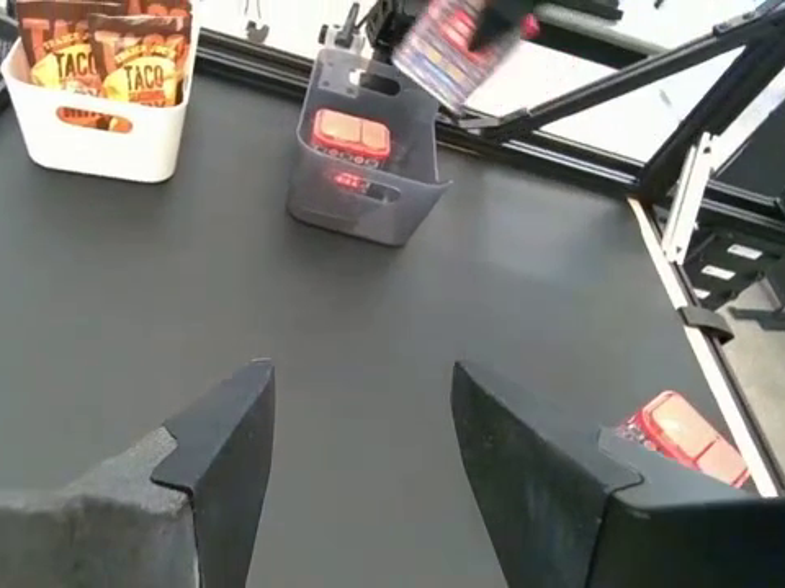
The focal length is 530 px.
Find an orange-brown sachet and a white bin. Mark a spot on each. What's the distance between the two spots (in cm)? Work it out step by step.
Orange-brown sachet: pixel (141, 43), depth: about 42.3 cm
White bin: pixel (131, 155), depth: about 44.0 cm
Difference across the image: about 8.7 cm
Depth difference = 44.0 - 42.3 = 1.7 cm
Distance = sqrt(difference across the image^2 + depth difference^2) = sqrt(8.7^2 + 1.7^2) = 8.9 cm
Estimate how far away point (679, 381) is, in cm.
48.7
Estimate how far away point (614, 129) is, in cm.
75.3
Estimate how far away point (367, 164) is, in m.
0.45
